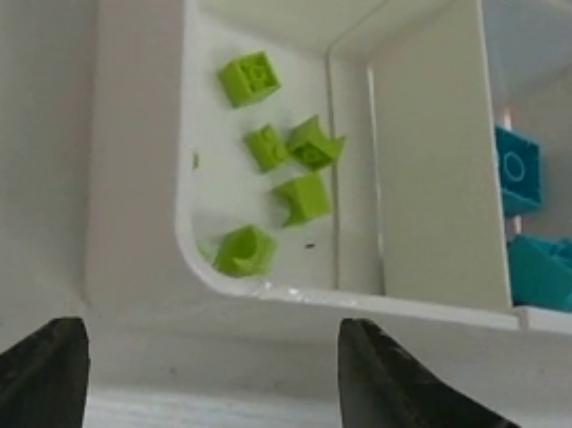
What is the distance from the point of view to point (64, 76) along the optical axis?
28.4 centimetres

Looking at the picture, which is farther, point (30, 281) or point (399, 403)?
point (30, 281)

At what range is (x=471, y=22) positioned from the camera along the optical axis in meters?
0.31

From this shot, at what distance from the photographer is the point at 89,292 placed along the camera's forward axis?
26.0 cm

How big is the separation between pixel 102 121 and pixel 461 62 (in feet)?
0.45

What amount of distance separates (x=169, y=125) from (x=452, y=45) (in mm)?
155

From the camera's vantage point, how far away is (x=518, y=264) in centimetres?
29.8

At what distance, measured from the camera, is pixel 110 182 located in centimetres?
25.0

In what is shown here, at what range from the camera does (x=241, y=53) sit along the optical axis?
33.0cm

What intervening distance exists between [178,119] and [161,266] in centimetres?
3.6

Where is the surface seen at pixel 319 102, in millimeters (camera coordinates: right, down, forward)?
(14, -46, 345)

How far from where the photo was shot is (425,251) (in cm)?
31.5

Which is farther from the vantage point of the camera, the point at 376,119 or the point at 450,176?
the point at 376,119

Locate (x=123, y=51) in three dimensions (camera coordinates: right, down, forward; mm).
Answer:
(-51, -50, 257)

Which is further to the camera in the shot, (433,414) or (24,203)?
(24,203)

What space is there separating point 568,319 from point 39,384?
0.19m

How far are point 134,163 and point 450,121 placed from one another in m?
0.14

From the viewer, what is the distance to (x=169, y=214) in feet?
0.63

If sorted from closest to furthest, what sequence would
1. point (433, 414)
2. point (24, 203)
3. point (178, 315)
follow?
point (433, 414)
point (178, 315)
point (24, 203)

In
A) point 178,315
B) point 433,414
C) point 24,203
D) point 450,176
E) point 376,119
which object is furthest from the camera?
point 376,119

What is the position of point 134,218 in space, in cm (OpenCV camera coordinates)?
(-4.1, 0.1, 22.0)

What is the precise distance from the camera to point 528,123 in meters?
0.39

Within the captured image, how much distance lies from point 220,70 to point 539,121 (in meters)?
0.16
